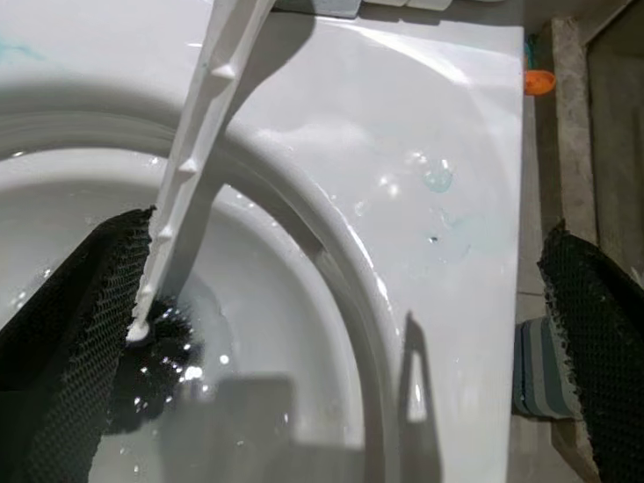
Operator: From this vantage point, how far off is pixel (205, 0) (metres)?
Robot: 0.261 metres
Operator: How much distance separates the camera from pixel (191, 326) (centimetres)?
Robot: 37.9 centimetres
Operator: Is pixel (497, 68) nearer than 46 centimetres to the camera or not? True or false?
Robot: True
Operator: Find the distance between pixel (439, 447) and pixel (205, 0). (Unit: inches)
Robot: 8.8 inches
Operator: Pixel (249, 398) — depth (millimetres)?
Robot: 356 millimetres
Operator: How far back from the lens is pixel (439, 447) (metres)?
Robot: 0.235 metres
